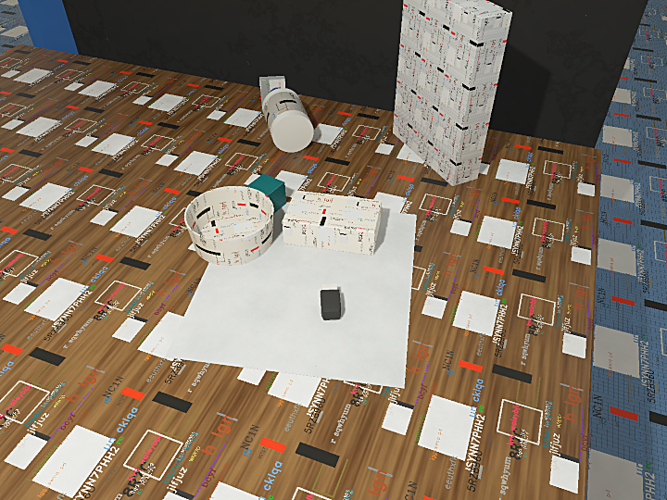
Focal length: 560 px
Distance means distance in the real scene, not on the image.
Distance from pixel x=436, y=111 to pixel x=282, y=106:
23.8 centimetres
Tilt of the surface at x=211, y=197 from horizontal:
84 degrees
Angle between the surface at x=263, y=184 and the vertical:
90 degrees
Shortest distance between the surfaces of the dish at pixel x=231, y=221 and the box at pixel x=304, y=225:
1.2 centimetres
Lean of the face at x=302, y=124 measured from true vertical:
0 degrees
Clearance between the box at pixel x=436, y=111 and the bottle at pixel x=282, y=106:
13.8 centimetres
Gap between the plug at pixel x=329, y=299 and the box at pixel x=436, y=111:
27.3 centimetres
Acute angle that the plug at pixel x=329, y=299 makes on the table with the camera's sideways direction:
86 degrees
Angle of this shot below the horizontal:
42 degrees
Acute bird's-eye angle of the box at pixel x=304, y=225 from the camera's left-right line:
11 degrees
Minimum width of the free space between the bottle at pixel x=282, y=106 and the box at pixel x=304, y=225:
15.2 centimetres
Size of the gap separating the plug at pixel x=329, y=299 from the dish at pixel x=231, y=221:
9.9 centimetres
